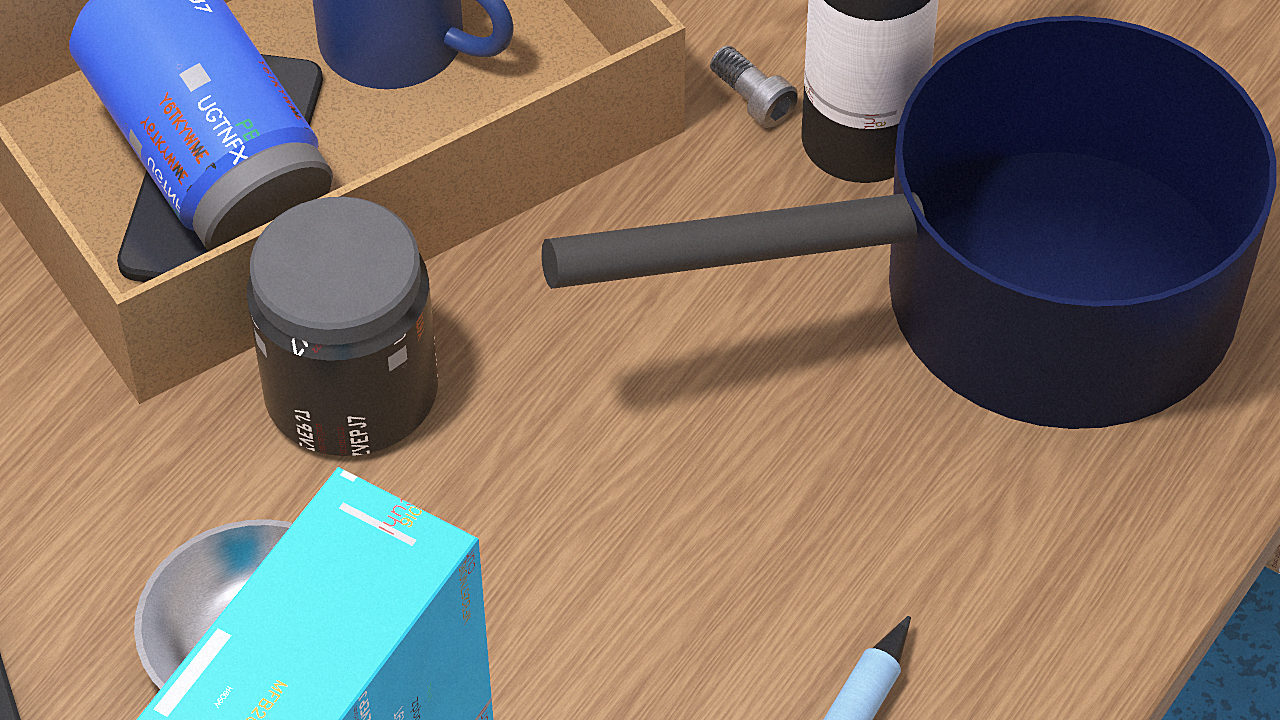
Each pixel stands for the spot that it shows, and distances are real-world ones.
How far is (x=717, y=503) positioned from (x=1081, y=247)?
0.226 meters

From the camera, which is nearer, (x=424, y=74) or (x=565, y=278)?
(x=565, y=278)

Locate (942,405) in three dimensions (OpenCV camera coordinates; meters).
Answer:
(0.139, 0.021, 1.469)

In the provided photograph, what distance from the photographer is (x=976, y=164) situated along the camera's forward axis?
154.7cm

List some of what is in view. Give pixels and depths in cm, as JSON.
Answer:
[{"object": "jar", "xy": [342, 326], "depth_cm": 137.6}]

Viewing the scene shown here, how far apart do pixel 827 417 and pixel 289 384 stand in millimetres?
246

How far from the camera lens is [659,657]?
4.560 ft

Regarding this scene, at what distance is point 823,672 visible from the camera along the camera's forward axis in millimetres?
1385

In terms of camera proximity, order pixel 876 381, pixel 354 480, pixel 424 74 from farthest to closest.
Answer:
pixel 424 74 → pixel 876 381 → pixel 354 480

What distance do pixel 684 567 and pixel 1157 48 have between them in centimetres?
32.9

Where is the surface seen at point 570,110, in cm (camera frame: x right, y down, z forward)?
(-3.3, -11.7, 150.2)

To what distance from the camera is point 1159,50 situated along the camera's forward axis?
148.2cm

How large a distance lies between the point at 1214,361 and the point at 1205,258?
0.066m

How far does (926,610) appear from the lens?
1403 mm

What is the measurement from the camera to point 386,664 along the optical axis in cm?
102.1

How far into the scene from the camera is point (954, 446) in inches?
57.31

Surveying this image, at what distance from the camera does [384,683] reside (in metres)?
1.027

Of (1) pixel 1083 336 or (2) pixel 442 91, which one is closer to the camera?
(1) pixel 1083 336
